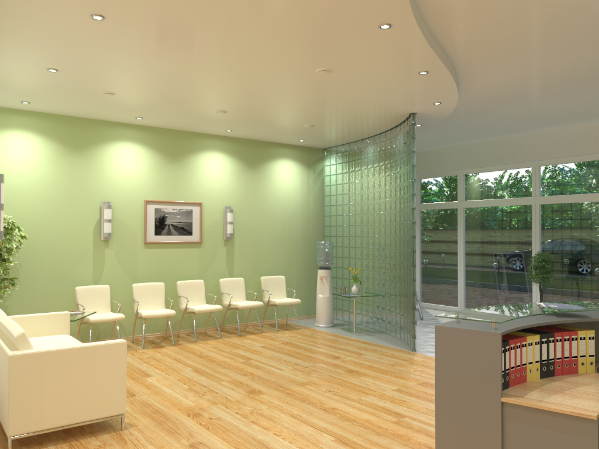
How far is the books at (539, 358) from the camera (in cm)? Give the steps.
Opposite edges: (530, 328), (545, 377)
Actual span ≈ 34.1 cm
Span in the image = sqrt((545 - 530)^2 + (377 - 328)^2) = 51 px
Focal length ≈ 520 px
Distance = focal length * actual span / span in the image = 520 * 34.1 / 51 = 347.7 cm
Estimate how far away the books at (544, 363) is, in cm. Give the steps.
Opposite edges: (533, 329), (552, 376)
Actual span ≈ 34.1 cm
Span in the image = sqrt((552 - 533)^2 + (376 - 329)^2) = 51 px
Distance = focal length * actual span / span in the image = 520 * 34.1 / 51 = 347.7 cm
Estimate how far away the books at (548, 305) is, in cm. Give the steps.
Opposite edges: (536, 304), (561, 306)
Actual span ≈ 17.6 cm
Span in the image = sqrt((561 - 536)^2 + (306 - 304)^2) = 25 px
Distance = focal length * actual span / span in the image = 520 * 17.6 / 25 = 366.1 cm
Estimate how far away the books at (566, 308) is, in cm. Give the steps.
Opposite edges: (551, 308), (586, 309)
Actual span ≈ 23.8 cm
Span in the image = sqrt((586 - 551)^2 + (309 - 308)^2) = 35 px
Distance = focal length * actual span / span in the image = 520 * 23.8 / 35 = 353.6 cm
